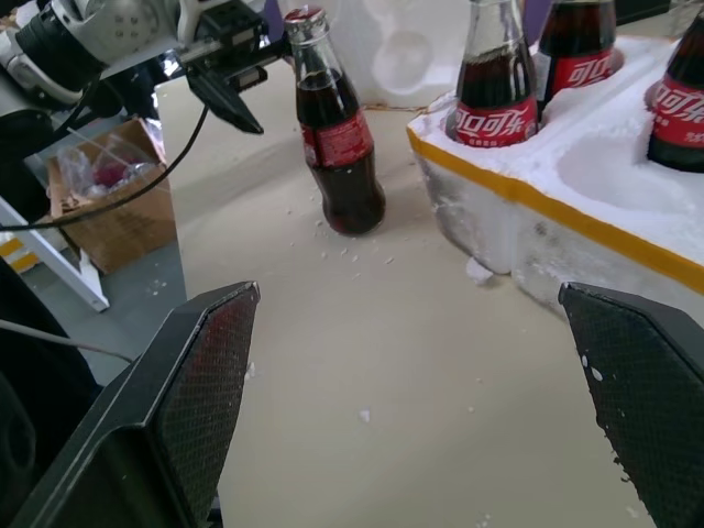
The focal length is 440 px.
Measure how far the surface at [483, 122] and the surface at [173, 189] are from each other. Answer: 39.0 cm
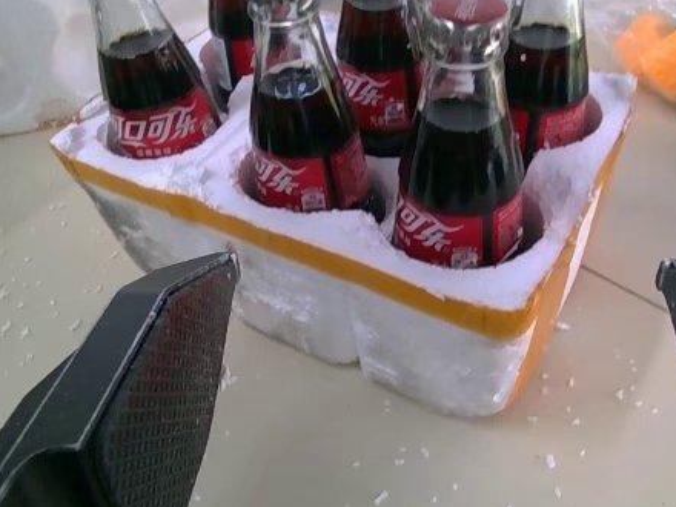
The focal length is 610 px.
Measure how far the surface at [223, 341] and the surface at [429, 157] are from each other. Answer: 13.2 cm
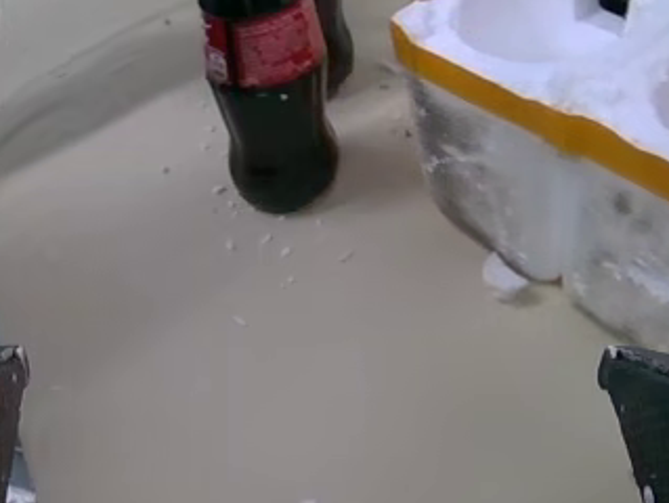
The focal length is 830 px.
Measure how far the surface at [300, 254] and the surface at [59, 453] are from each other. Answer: 14.8 cm
